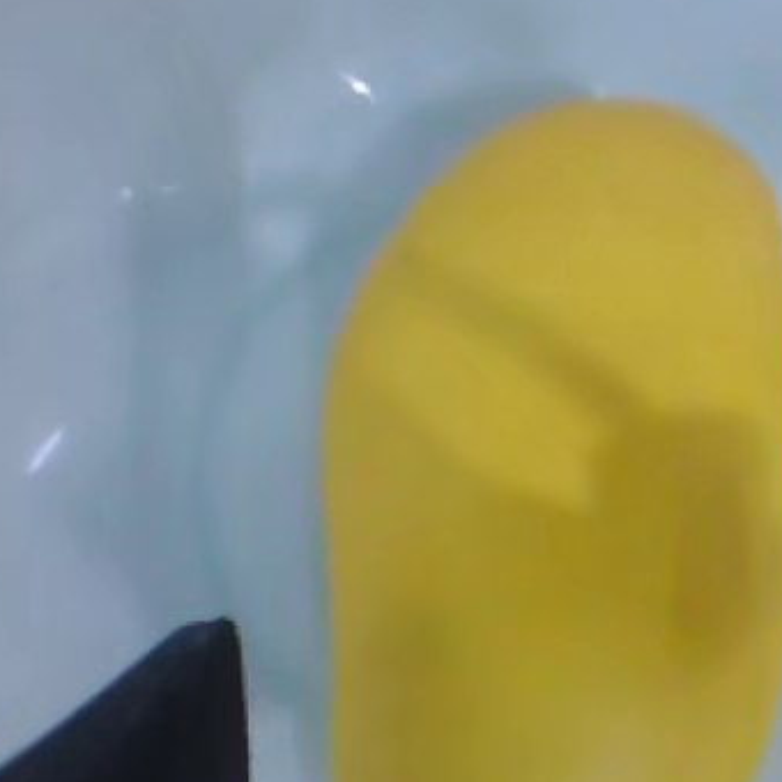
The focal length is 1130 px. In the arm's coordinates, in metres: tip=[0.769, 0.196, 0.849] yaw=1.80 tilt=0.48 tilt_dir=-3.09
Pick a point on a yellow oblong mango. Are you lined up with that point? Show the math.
Yellow oblong mango: at (562, 539)
Going straight down, the gripper lands at: (528, 683)
Gap right in the picture ≈ 0.004 m
Gap up in the picture ≈ 0.017 m
Picture right, in the arm's axes = (cos(yaw), sin(yaw)) = (cos(1.80), sin(1.80)) = (-0.227, 0.974)
Picture up, in the arm's axes = (-sin(yaw), cos(yaw)) = (-0.974, -0.227)
Move = gap right * picture right + gap up * picture up = 0.004 * (-0.227, 0.974) + 0.017 * (-0.974, -0.227) = (-0.017, 0.000) m
Target = tip + move = (0.769, 0.196) + (-0.017, 0.000) = (0.752, 0.196) m
Length of the move = sqrt((-0.017)^2 + 0.000^2) = 0.017 m
Lined up (within 0.02 m)? 0.017 < 0.02, so yes
